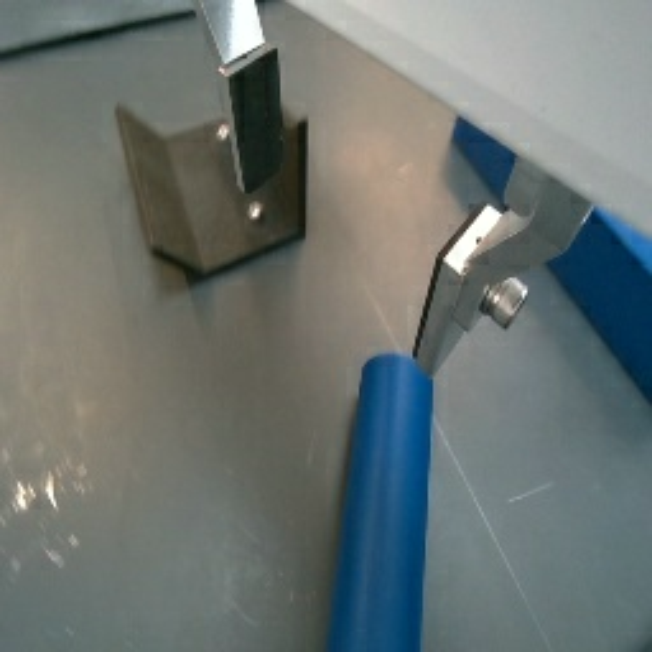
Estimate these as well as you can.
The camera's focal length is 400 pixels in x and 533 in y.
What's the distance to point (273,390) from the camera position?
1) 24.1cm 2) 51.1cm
1)
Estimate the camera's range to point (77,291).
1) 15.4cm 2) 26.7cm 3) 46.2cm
2)
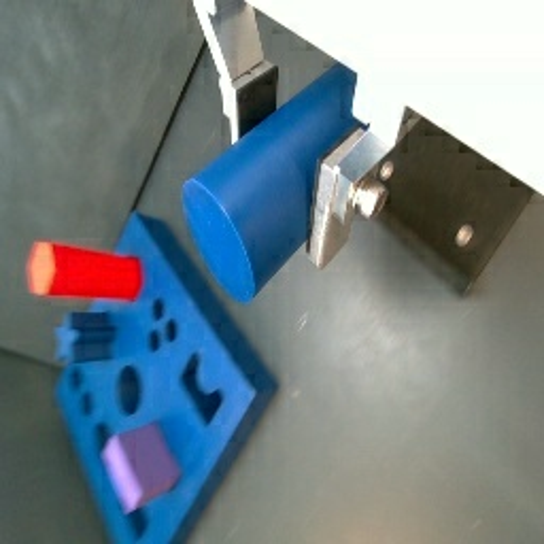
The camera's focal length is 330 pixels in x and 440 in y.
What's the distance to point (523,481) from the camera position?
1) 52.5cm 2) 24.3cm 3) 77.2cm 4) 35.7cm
2)
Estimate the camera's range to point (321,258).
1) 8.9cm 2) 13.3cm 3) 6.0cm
2)
